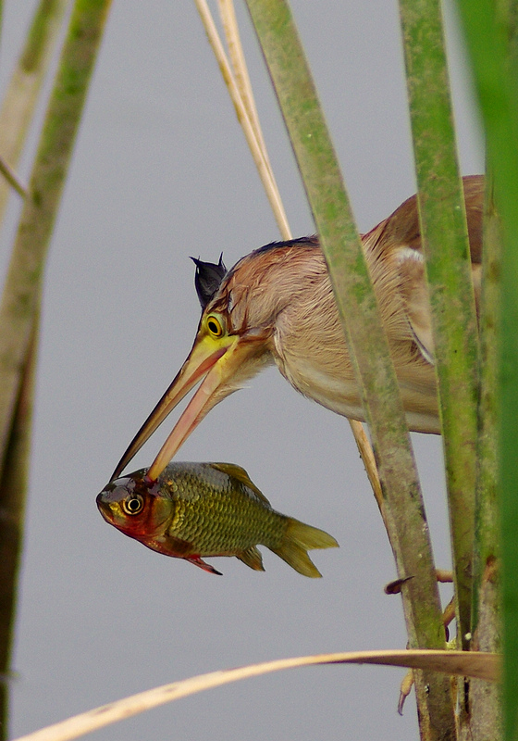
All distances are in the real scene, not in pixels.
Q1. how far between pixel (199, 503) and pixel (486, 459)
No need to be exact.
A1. 7 inches

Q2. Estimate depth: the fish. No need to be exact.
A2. 19 inches

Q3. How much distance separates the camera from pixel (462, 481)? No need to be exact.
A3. 13 inches

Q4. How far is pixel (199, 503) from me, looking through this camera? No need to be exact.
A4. 19 inches

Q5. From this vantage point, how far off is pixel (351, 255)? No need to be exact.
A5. 14 inches

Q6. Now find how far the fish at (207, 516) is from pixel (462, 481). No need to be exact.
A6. 6 inches

